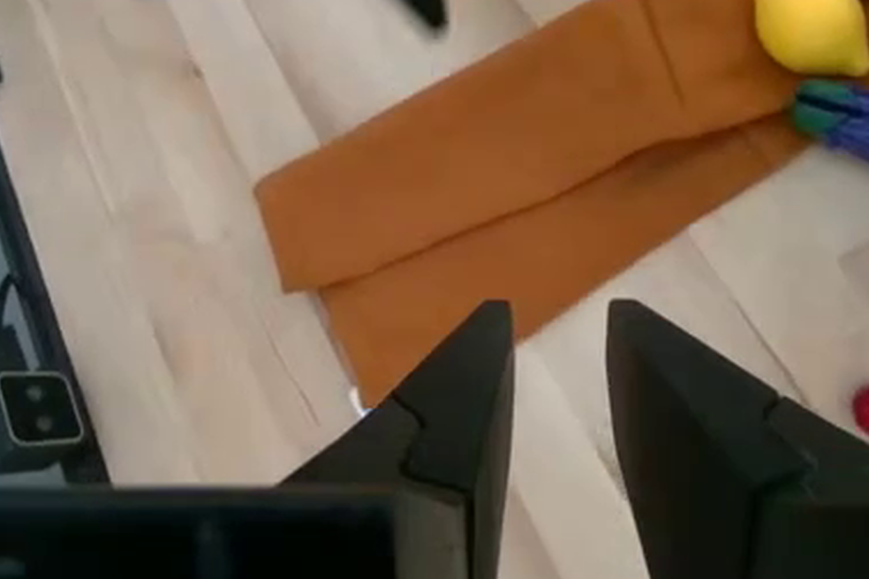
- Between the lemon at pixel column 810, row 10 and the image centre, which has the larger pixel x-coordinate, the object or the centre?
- the object
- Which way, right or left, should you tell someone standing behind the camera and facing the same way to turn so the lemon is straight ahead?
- right
